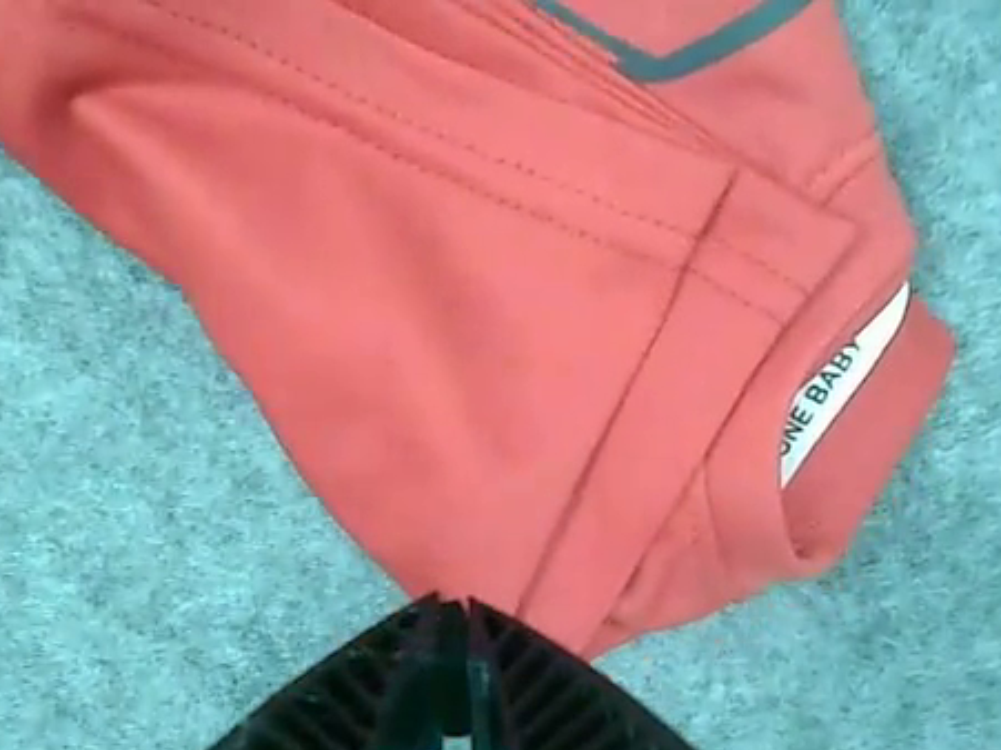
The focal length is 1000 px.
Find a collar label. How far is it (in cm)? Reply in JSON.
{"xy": [835, 400], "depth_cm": 18.8}
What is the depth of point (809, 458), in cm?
19.3
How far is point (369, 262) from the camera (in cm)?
18.0
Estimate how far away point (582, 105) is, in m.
0.171
